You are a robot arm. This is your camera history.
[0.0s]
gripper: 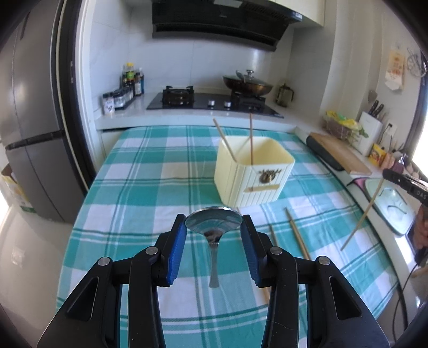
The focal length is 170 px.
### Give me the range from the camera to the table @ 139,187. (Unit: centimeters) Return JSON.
{"result_cm": 39.6}

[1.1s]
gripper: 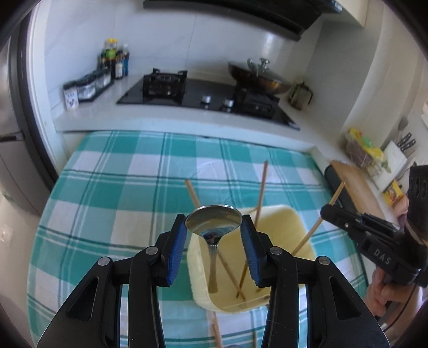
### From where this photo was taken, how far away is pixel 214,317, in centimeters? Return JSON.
{"result_cm": 20.0}

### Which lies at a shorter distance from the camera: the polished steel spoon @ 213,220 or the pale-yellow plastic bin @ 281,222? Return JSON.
{"result": "polished steel spoon"}

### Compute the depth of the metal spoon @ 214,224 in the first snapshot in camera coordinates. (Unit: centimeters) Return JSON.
{"result_cm": 12.0}

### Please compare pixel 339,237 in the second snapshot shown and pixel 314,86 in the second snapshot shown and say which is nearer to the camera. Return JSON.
{"result": "pixel 339,237 in the second snapshot shown"}

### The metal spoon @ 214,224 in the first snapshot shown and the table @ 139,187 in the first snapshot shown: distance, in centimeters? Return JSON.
{"result_cm": 33.5}

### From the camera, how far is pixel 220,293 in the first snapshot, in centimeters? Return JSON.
{"result_cm": 22.8}

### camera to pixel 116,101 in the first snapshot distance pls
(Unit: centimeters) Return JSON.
{"result_cm": 67.0}

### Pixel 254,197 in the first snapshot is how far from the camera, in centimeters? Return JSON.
{"result_cm": 37.2}

